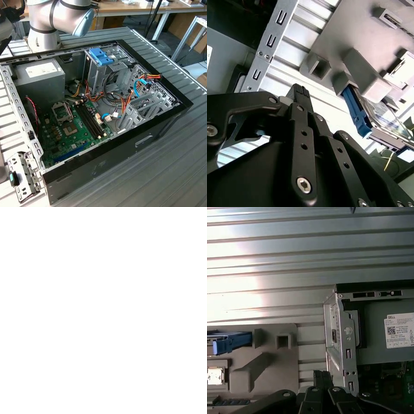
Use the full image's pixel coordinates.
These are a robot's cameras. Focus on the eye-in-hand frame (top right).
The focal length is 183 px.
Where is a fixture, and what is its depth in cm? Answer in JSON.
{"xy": [361, 68], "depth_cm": 26.4}
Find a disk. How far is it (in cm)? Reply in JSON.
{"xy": [382, 118], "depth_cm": 27.8}
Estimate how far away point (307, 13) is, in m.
0.309
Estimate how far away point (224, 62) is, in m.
0.197
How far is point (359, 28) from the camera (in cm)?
31.3
